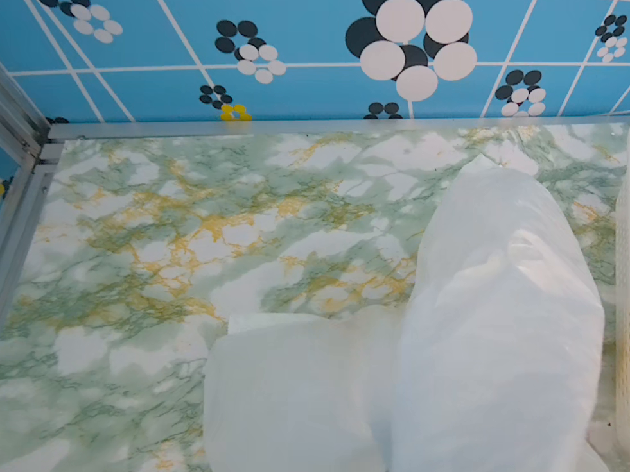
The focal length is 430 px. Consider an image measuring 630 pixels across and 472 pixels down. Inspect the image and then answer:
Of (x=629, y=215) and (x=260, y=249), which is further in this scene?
(x=260, y=249)

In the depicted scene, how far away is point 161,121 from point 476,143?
16.08 inches

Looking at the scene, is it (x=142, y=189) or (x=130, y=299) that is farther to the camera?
(x=142, y=189)

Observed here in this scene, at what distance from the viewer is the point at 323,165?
53.2 cm

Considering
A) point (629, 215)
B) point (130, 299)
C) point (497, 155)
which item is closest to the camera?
point (629, 215)

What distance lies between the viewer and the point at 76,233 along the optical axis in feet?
1.696

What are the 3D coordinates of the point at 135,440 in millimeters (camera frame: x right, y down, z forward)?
(-142, 160, 423)

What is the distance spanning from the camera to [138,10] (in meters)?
0.477

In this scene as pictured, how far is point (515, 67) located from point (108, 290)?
515 millimetres

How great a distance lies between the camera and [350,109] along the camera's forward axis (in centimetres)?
57.5

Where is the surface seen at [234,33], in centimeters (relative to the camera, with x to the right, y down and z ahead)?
(-8.2, -20.9, 49.2)

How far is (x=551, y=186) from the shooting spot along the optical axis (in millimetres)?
490

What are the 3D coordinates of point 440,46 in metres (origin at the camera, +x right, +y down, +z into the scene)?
(0.152, -0.214, 0.486)

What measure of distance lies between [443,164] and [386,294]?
0.580 ft

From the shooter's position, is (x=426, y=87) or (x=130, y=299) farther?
(x=426, y=87)

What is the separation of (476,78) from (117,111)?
1.488 ft

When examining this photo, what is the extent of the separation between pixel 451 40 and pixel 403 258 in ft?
0.816

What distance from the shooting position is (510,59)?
19.43 inches

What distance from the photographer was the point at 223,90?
56.0cm

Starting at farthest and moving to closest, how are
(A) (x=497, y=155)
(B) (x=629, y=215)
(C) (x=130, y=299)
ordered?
1. (A) (x=497, y=155)
2. (C) (x=130, y=299)
3. (B) (x=629, y=215)

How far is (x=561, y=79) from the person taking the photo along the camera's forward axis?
512 mm

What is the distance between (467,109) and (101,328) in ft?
1.585

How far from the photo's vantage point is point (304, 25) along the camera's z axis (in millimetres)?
477
